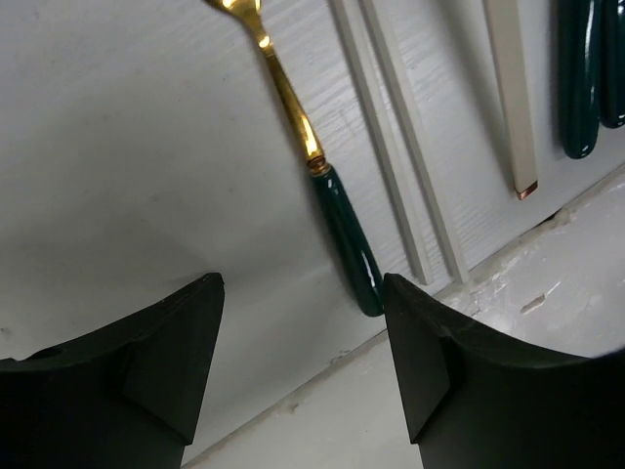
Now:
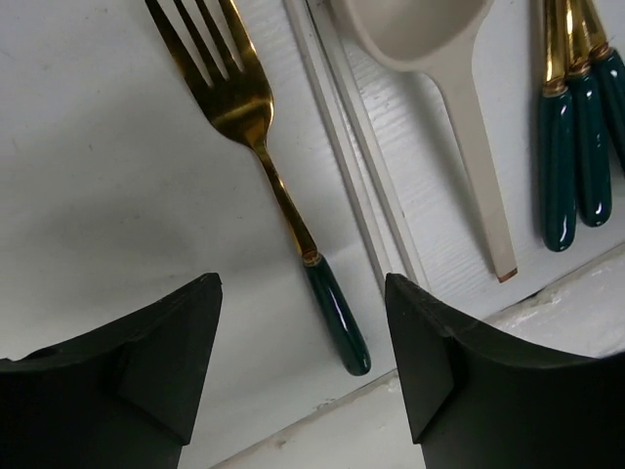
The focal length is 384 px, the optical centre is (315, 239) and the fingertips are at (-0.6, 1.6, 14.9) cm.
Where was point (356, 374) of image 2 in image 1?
[373, 315]
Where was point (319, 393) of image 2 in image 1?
[332, 345]
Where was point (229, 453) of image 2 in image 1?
[236, 424]
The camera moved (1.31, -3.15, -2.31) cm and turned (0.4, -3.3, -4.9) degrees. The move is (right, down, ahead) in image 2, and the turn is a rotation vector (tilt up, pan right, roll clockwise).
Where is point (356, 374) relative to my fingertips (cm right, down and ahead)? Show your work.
Match in image 1: (373, 315)
Lens distortion: small
Without the rotation = (373, 315) rotated by (-0.4, 3.3, 4.9) degrees = (389, 324)
Shift in y = 324 - 374 = -50 px
Pixels from centre = 324 - 239 = 85 px
Depth = (focal length * move down - pixels from centre * move ahead) / shift = (384 * (-3.15) - 85 * (-2.31)) / (-50) = (-1209.6 - (-196.35)) / (-50) = -1013.25 / (-50) = 20.3 cm
Right of the camera = (x - centre x) * depth / focal length = (356 - 315) * 20.3 / 384 = 2.2 cm
Down from the camera = (y - centre y) * depth / focal length = (374 - 239) * 20.3 / 384 = 7.1 cm
From the fingertips = (right, down, depth) - fingertips = (2.2, 7.1, 20.3) - (-0.6, 1.6, 14.9) = (2.8, 5.5, 5.4) cm
Between the fingers? no
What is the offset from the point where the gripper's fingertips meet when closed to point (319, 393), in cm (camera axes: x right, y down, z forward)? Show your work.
Match in image 1: (332, 345)
Lens distortion: small
Without the rotation = (332, 345) rotated by (-0.4, 3.3, 4.9) degrees = (345, 350)
Shift in y = 350 - 393 = -43 px
Pixels from centre = 350 - 239 = 111 px
Depth = (focal length * move down - pixels from centre * move ahead) / shift = (384 * (-3.15) - 111 * (-2.31)) / (-43) = (-1209.6 - (-256.41)) / (-43) = -953.19 / (-43) = 22.2 cm
Right of the camera = (x - centre x) * depth / focal length = (319 - 315) * 22.2 / 384 = 0.2 cm
Down from the camera = (y - centre y) * depth / focal length = (393 - 239) * 22.2 / 384 = 8.9 cm
From the fingertips = (right, down, depth) - fingertips = (0.2, 8.9, 22.2) - (-0.6, 1.6, 14.9) = (0.8, 7.3, 7.3) cm
Between the fingers? no
